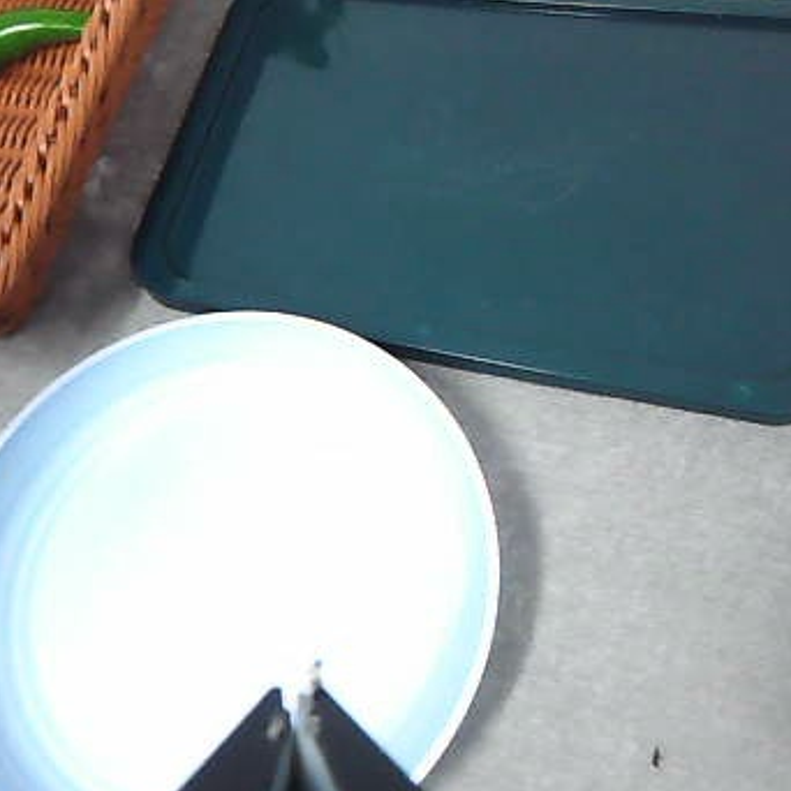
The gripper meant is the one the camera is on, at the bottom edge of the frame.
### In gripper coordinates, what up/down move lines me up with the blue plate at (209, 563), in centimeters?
The up/down offset of the blue plate at (209, 563) from the tool axis, in gripper coordinates, is 8.0 cm down.

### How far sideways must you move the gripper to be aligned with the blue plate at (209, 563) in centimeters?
The sideways correction needed to align the end effector with the blue plate at (209, 563) is 3.2 cm left.

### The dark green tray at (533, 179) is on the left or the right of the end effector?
With respect to the fingers, the dark green tray at (533, 179) is located on the right.

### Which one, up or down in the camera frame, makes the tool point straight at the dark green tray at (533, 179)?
To aim directly at the dark green tray at (533, 179), the end effector must shift, in its own camera frame, up.

